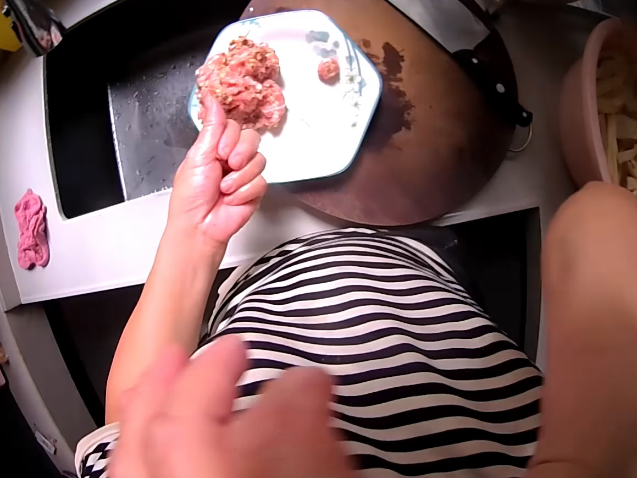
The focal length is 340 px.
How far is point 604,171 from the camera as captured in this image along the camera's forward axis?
288mm

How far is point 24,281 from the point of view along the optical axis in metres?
0.460

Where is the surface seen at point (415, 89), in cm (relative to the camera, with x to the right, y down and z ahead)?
(11.9, -17.9, 36.8)

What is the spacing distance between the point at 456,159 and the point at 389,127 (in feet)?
0.300

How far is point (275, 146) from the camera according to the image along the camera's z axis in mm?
372

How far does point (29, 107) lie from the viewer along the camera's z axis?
0.401 meters

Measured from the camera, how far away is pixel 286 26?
1.090ft

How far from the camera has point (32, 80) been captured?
39.2cm

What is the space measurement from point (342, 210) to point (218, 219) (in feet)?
0.577

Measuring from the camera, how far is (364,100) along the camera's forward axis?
1.143ft

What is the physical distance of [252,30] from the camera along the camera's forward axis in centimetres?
33.1

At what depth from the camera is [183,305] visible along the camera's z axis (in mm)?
272

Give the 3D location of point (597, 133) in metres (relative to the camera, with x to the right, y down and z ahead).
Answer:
(0.333, -0.124, 0.283)

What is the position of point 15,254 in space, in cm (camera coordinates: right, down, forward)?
(-56.8, 2.6, 44.5)

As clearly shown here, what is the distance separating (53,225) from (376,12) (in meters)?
0.585

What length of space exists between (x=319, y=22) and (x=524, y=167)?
1.091ft
